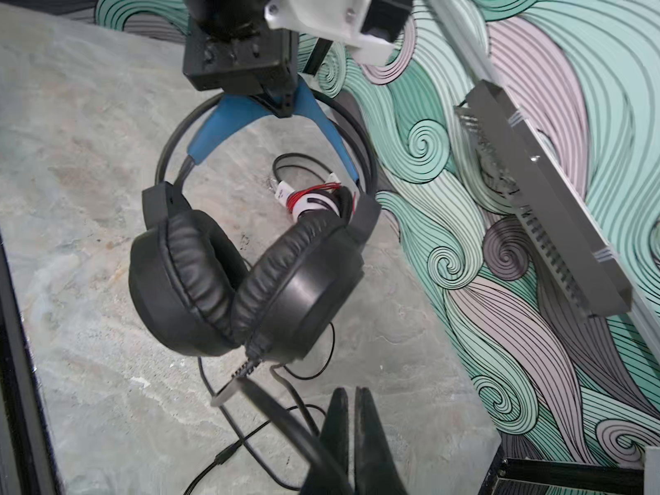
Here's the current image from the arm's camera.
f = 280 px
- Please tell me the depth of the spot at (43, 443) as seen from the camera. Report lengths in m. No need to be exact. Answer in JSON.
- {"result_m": 0.32}
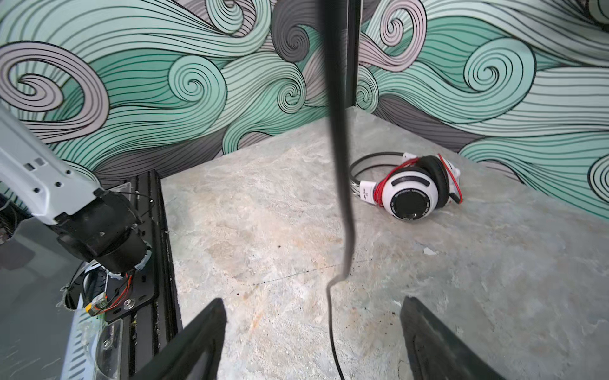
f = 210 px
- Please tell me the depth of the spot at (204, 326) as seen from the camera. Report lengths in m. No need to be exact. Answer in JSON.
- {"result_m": 0.07}
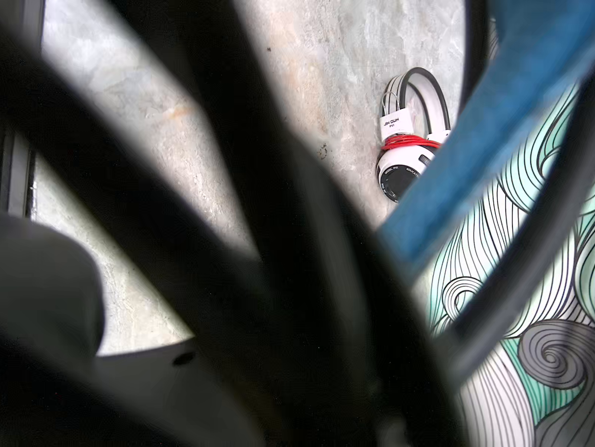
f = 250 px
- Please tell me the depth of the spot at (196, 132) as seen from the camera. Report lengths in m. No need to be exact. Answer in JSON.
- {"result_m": 0.25}
